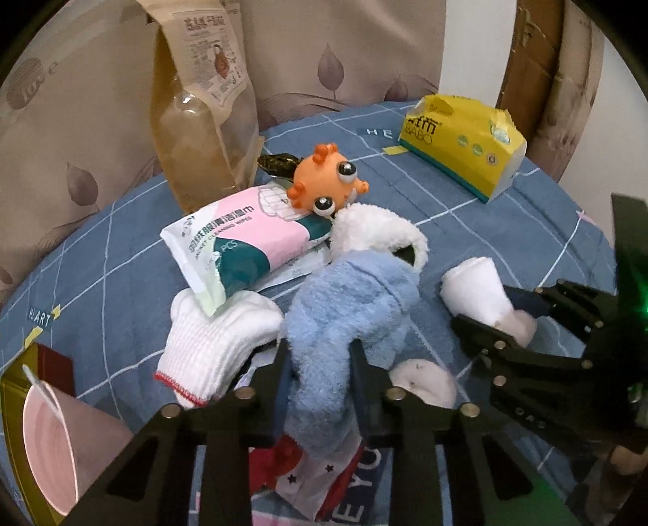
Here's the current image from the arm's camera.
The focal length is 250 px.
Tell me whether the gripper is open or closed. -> The gripper is open.
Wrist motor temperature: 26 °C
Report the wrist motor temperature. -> 26 °C
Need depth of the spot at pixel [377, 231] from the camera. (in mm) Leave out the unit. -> 157
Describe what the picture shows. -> A black gripper reaches over a blue patterned cloth scattered with fuzzy and knitted fabric items, an orange toy with big eyes, a yellow pack, a pink-and-white packet, a brown bag and a pink cup.
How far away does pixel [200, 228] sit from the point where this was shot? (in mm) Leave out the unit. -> 157
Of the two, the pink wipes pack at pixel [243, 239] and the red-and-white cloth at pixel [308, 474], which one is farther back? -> pink wipes pack
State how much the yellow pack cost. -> Can't tell from the photo.
